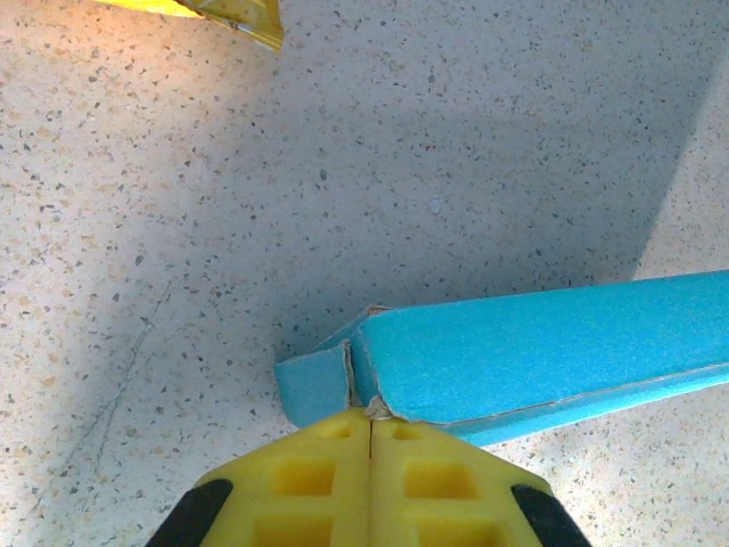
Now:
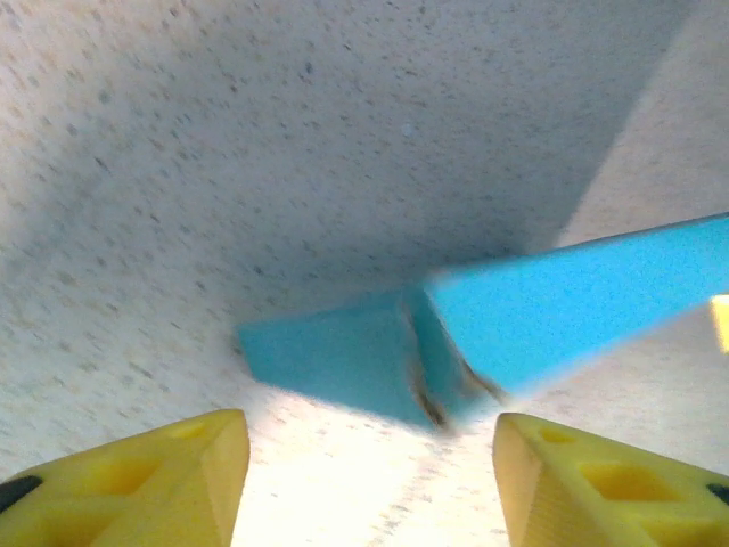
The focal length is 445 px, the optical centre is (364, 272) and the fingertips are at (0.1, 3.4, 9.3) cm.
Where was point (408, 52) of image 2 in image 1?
[422, 127]
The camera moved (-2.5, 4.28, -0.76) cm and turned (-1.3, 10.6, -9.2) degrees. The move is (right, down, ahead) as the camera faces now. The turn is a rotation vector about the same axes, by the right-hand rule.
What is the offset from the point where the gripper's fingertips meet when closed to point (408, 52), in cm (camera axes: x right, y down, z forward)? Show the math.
Match in image 1: (422, 127)
Lens distortion: small
With the camera's turn undone = (422, 127) rotated by (1.3, -10.6, 9.2) degrees = (363, 122)
Disparity in y = 122 - 52 = 70 px
Pixels from centre = 122 - 272 = -150 px
Depth = (focal length × move down - pixels from centre × move ahead) / disparity = (445 × 4.28 - (-150) × (-0.76)) / 70 = (1904.6 - 114) / 70 = 1790.6 / 70 = 25.6 cm
Right of the camera = (x - centre x) × depth / focal length = (408 - 364) × 25.6 / 445 = 2.5 cm
Down from the camera = (y - centre y) × depth / focal length = (52 - 272) × 25.6 / 445 = -12.7 cm
From the fingertips = (right, down, depth) - fingertips = (2.5, -12.7, 25.6) - (0.1, 3.4, 9.3) = (2.4, -16.1, 16.3) cm
Between the fingers? no
